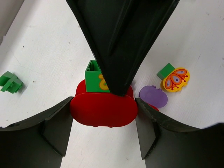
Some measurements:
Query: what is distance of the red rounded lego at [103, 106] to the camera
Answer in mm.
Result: 125 mm
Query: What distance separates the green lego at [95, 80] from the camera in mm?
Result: 115 mm
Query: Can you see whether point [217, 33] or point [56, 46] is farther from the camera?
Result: Point [56, 46]
